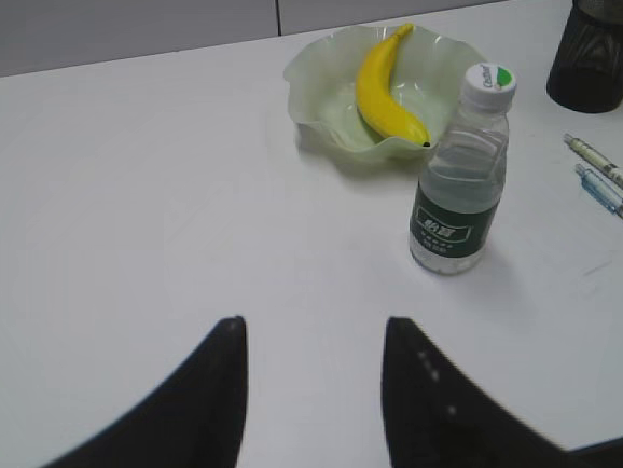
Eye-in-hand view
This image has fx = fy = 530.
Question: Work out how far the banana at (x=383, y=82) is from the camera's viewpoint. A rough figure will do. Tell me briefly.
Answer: About 55 cm from the camera.

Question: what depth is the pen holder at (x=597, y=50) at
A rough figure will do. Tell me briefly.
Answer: Roughly 51 cm.

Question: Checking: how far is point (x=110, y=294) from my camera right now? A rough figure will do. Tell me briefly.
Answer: Estimated at 42 cm.

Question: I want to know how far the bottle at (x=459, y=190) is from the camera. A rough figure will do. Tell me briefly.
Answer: Around 34 cm.

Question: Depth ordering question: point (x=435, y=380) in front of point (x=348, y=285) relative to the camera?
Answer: Yes.

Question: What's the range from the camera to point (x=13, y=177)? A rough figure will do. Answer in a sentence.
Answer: The camera is 52 cm from point (x=13, y=177).

